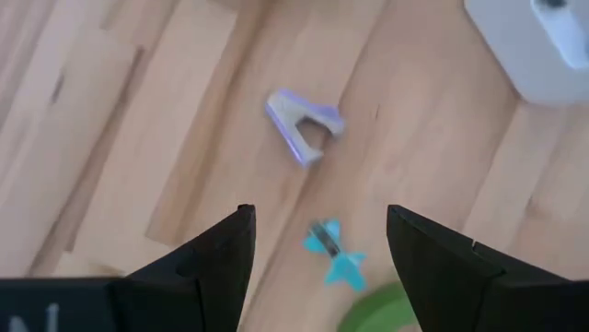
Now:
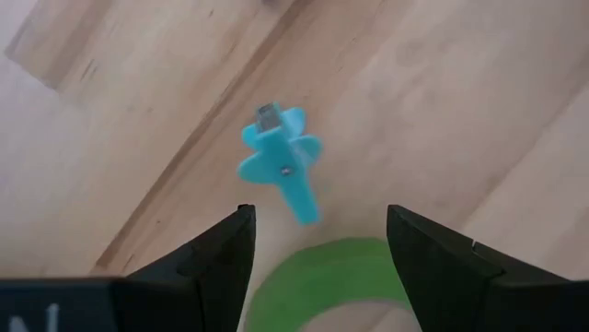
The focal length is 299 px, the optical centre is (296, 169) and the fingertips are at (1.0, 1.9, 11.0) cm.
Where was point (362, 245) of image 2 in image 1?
[393, 294]
